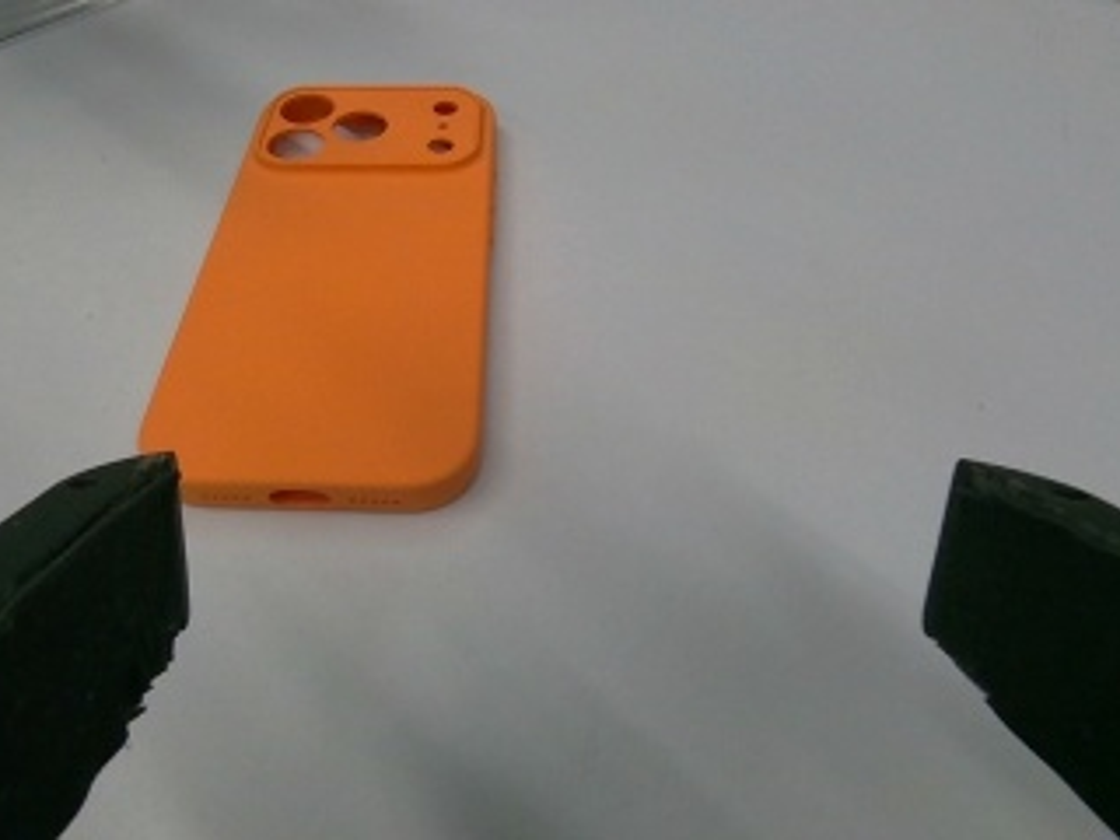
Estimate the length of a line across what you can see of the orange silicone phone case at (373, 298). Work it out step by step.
Physical size ≈ 7.3 cm
Edge pixels: (194, 289), (484, 304)
Apparent size = √((484 − 194)² + (304 − 289)²) = 290 px
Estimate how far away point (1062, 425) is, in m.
0.174
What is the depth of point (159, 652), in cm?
7.6
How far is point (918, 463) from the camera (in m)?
0.169
